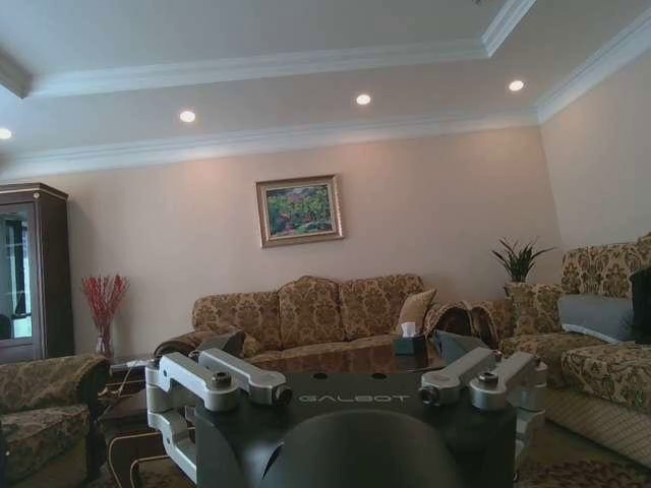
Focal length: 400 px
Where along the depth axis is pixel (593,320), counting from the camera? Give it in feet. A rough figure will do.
7 ft
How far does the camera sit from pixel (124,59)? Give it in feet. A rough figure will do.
9 ft
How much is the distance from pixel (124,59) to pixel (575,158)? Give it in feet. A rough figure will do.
13 ft
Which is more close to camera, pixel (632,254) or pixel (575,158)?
Pixel (632,254)
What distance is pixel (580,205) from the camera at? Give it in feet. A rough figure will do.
12 ft
